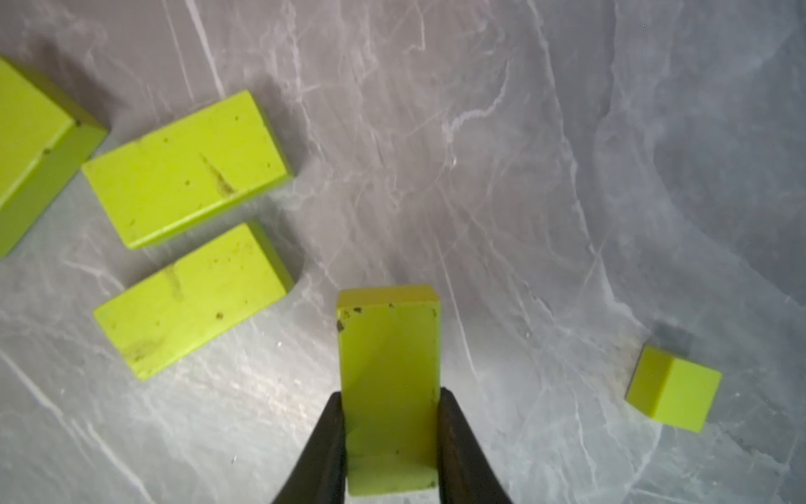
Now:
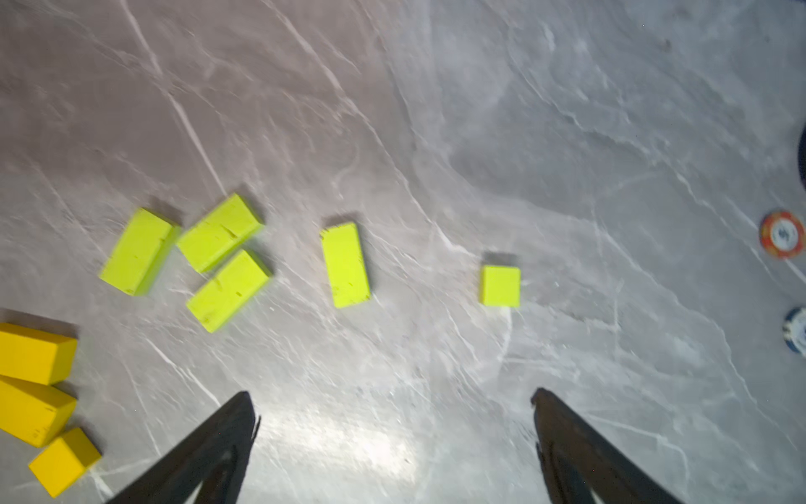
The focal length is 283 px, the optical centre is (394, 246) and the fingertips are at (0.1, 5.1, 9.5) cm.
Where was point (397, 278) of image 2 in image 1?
[514, 335]
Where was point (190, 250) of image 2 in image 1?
[116, 193]
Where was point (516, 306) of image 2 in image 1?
[697, 430]
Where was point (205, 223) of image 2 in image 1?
[161, 139]
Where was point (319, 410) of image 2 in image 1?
out of view
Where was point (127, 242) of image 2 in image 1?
out of view
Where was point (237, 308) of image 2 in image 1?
[209, 339]
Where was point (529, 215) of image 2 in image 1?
[738, 280]
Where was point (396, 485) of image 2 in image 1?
out of view
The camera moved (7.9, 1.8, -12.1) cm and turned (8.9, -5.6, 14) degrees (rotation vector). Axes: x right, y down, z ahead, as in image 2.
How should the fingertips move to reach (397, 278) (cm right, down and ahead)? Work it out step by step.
Same point in image 1: (514, 335)
Lens distortion: small
Corrected for the turn = (514, 335) rotated by (-8.9, 5.6, -14) degrees = (582, 352)
Disparity in x = 582 − 397 = 185 px
Pixels from centre = 582 − 394 = 188 px
Depth = (focal length × move right − pixels from centre × move ahead) ÷ disparity = (283 × 7.9 − 188 × (-12.1)) ÷ 185 = (2235.7 − (-2274.8)) ÷ 185 = 4510.5 ÷ 185 = 24.4 cm
Right of the camera ≈ 0.3 cm
Down from the camera ≈ 2.5 cm
Offset = (right, down, depth) − fingertips = (0.3, 2.5, 24.4) − (0.1, 5.1, 9.5) = (0.2, -2.6, 14.9) cm
Would the fingertips close on that exact spot? no
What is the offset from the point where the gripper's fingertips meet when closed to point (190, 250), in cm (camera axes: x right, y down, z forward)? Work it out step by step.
Same point in image 1: (116, 193)
Lens distortion: small
Corrected for the turn = (116, 193) rotated by (-8.9, 5.6, -14) degrees = (166, 299)
Disparity in y = 299 − 250 = 49 px
Pixels from centre = 299 − 246 = 53 px
Depth = (focal length × move down − pixels from centre × move ahead) ÷ disparity = (283 × 1.8 − 53 × (-12.1)) ÷ 49 = (509.4 − (-641.3)) ÷ 49 = 1150.7 ÷ 49 = 23.5 cm
Right of the camera = (x − centre x) × depth ÷ focal length = (190 − 394) × 23.5 ÷ 283 = -16.9 cm
Down from the camera = (y − centre y) × depth ÷ focal length = (250 − 246) × 23.5 ÷ 283 = 0.3 cm
Offset = (right, down, depth) − fingertips = (-16.9, 0.3, 23.5) − (0.1, 5.1, 9.5) = (-17.0, -4.8, 14.0) cm
Would the fingertips close on that exact spot? no
